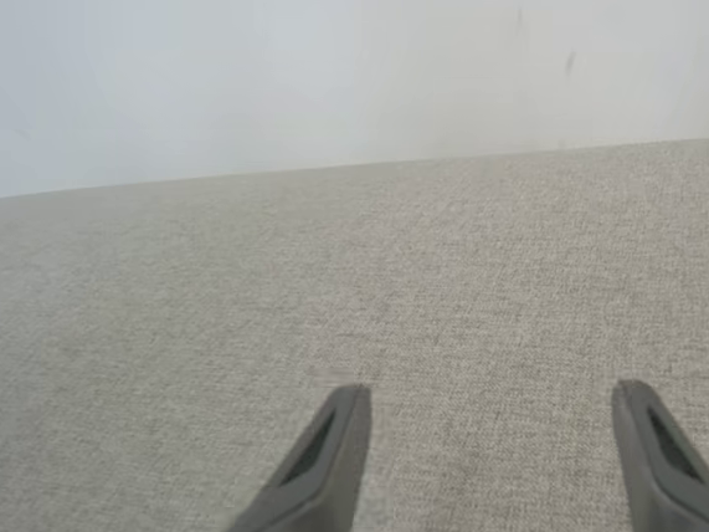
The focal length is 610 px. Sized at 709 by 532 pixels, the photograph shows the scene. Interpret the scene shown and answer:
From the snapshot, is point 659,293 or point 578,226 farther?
point 578,226

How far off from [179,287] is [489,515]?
18.4cm

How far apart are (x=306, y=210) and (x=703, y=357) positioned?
0.216m

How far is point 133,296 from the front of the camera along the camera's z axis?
28.1 cm

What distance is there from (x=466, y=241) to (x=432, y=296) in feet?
0.129

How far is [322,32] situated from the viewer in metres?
0.532

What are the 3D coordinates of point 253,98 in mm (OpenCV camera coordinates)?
(-80, -139, 594)

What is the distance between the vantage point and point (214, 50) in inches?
23.18

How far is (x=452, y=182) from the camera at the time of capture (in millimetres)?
307

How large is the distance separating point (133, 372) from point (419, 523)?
0.131 m

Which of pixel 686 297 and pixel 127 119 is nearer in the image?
pixel 686 297

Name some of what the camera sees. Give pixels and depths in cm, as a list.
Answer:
- pale wall (513, 4): 45.1 cm

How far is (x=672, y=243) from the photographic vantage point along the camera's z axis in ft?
0.631

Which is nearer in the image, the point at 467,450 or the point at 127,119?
the point at 467,450

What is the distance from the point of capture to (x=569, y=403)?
0.477 ft

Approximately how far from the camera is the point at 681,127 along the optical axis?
42.8cm

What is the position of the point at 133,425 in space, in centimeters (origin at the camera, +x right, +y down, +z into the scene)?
(-6.6, 4.9, 20.1)

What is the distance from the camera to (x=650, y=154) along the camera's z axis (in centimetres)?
27.4
